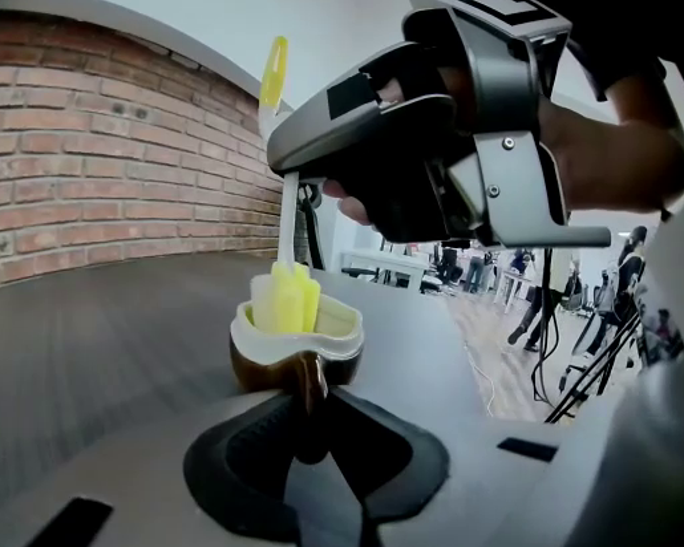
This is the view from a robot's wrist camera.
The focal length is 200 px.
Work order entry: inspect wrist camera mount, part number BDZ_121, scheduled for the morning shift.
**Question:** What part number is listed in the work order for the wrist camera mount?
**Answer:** The part number listed is BDZ_121.

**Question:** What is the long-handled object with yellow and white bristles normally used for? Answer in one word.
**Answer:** Cleaning

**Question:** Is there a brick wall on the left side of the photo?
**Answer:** Yes, there is a brick wall on the left side.

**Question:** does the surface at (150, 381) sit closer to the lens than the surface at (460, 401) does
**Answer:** Yep

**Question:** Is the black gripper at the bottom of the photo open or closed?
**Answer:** The gripper is closed around part of the brown and white container.

